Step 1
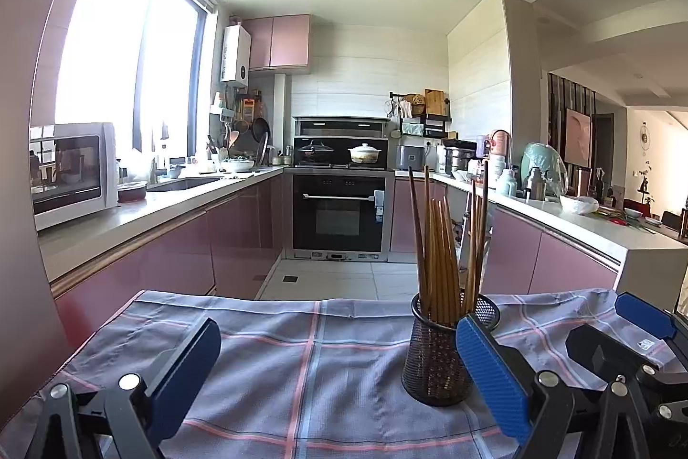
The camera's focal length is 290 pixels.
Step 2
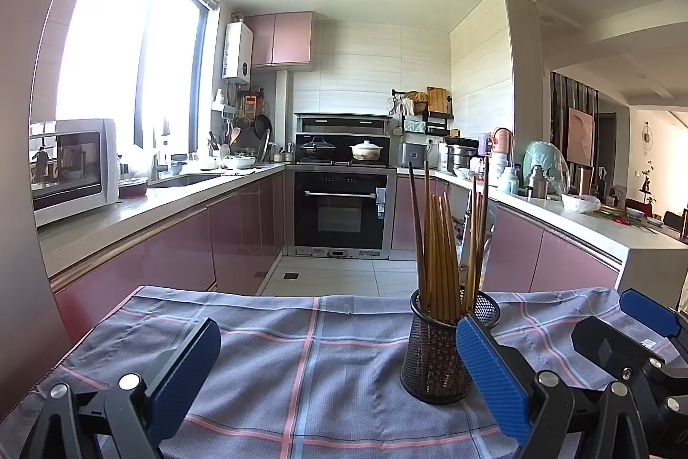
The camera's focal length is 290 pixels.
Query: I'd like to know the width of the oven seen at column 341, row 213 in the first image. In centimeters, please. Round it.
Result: It measures about 82 cm.
